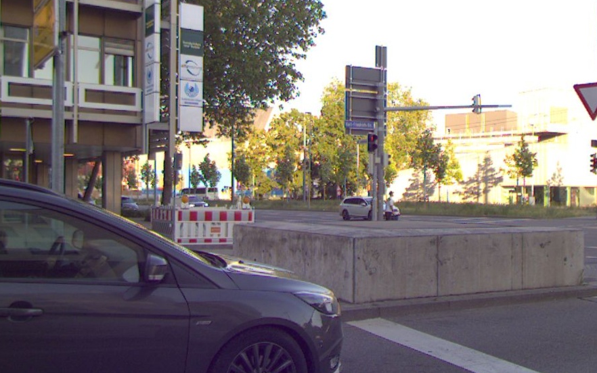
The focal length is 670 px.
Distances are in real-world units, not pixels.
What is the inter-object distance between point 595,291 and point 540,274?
0.76m

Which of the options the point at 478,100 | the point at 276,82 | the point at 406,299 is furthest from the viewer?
the point at 276,82

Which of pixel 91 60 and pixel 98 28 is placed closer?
pixel 98 28

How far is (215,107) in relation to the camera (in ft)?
154

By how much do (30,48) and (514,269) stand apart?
712 cm

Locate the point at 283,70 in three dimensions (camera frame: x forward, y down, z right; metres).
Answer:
(39.77, -6.65, -0.84)

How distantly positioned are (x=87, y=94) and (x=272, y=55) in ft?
49.5

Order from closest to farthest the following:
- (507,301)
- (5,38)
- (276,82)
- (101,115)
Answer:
1. (507,301)
2. (101,115)
3. (5,38)
4. (276,82)

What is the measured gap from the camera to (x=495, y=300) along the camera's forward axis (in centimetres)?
817

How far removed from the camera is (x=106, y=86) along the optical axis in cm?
2562

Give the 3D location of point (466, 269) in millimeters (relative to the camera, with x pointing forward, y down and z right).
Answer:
(8424, 1017, 2146)

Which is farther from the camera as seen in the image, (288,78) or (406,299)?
(288,78)

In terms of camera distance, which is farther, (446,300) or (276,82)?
(276,82)

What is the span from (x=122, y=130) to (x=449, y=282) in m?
19.9

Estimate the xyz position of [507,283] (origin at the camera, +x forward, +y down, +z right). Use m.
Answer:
(8.77, 1.25, 2.79)

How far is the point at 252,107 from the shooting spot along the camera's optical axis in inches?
1933

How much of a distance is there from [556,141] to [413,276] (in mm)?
74382

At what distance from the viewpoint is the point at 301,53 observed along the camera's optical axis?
115 feet

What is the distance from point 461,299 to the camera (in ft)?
26.1

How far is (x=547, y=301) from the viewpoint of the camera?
324 inches

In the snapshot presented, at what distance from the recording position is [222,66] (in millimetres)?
34988

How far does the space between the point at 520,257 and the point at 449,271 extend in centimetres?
123

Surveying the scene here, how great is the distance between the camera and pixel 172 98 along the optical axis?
27671 millimetres
